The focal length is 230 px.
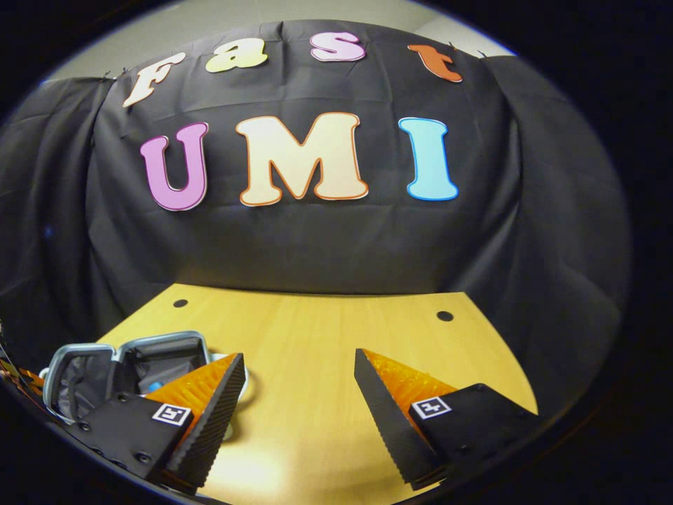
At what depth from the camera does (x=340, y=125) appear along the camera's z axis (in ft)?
1.850

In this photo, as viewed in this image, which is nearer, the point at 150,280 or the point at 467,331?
the point at 467,331

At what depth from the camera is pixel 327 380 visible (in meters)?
0.399

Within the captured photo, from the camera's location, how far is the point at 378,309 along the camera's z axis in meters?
0.666

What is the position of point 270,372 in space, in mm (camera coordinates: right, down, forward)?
(-133, 299, 408)

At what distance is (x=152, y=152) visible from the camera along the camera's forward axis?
49.5 cm

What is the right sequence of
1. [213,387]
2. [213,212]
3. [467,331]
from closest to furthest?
[213,387], [467,331], [213,212]

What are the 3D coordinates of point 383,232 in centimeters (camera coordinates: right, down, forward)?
(14.6, -6.9, 66.7)

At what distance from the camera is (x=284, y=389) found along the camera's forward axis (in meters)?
0.364

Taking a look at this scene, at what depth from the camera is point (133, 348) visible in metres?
0.307

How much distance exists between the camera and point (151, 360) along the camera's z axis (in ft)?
1.086

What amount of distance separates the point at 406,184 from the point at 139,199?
917mm

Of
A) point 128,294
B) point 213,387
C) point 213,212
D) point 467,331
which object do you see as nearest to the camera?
point 213,387

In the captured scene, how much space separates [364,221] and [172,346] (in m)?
0.642

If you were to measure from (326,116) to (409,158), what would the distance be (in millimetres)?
282

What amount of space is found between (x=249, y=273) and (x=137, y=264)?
52.6cm

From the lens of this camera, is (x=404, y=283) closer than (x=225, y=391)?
No

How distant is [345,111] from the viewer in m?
0.552

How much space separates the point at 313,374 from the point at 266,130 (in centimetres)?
73.5

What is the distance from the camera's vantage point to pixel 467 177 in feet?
2.029

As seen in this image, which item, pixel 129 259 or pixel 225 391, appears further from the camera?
pixel 129 259

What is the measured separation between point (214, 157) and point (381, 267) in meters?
0.658

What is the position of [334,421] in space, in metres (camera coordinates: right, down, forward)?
(0.015, 0.345, 0.296)
